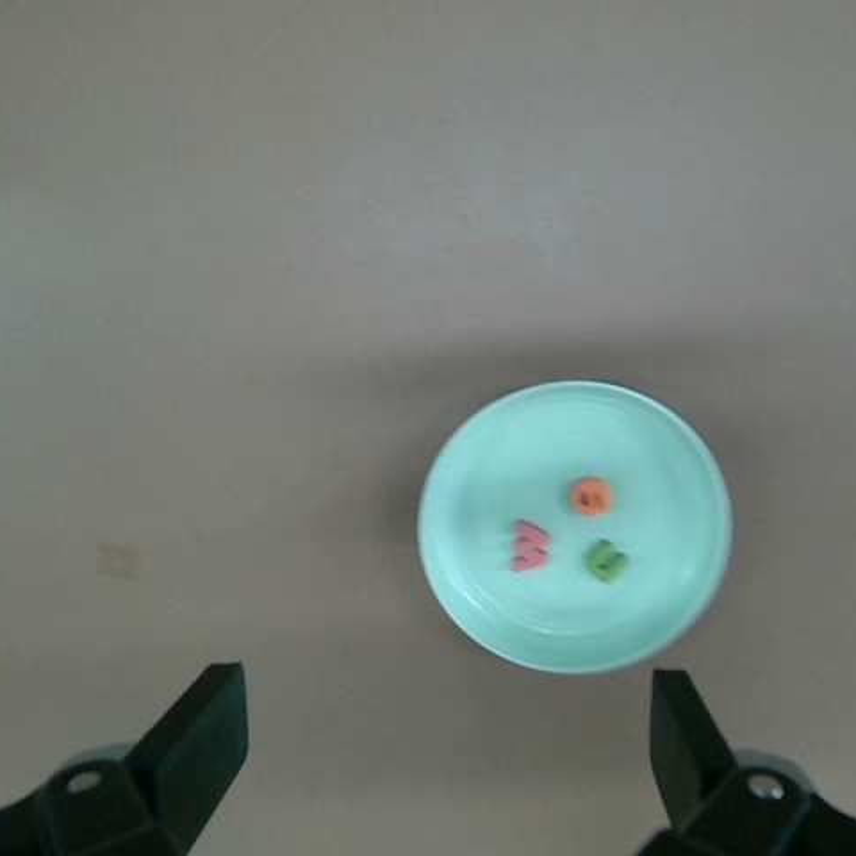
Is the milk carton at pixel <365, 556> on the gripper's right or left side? Not in view
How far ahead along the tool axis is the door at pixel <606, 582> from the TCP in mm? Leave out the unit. Not in frame
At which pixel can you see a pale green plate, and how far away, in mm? <658, 475>, 456 mm
